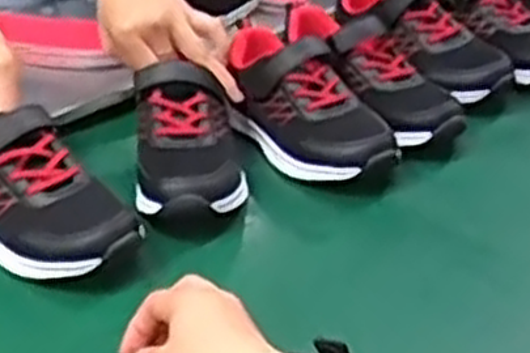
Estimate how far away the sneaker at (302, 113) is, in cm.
83.0
